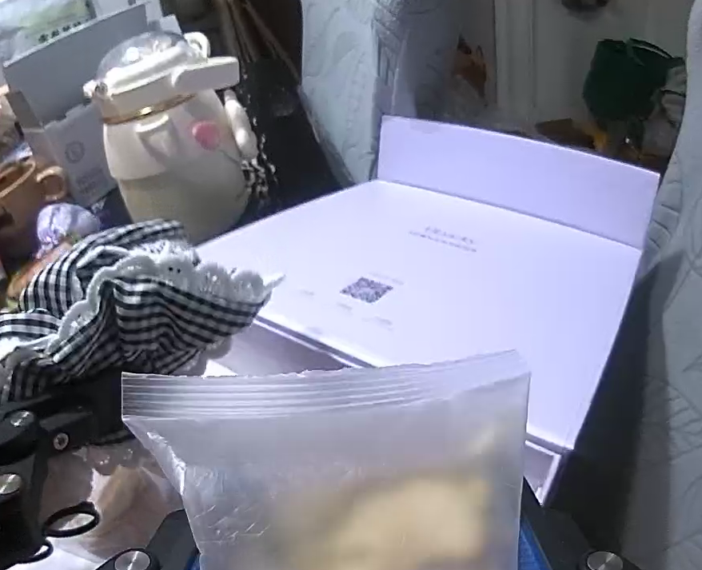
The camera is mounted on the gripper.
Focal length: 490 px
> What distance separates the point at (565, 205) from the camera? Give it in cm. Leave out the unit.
31.7
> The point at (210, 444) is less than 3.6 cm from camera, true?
nope
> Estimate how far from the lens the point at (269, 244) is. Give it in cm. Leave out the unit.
28.0
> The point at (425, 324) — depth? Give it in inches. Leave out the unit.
8.0
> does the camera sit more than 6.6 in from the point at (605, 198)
yep
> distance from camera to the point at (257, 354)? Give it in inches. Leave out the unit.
9.0
